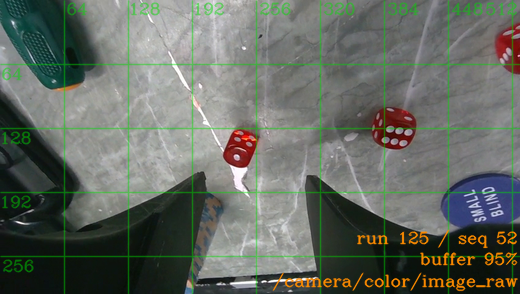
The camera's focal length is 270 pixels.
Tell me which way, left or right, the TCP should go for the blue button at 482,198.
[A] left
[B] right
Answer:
B
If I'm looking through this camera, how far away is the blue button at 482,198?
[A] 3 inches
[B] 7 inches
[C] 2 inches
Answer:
B
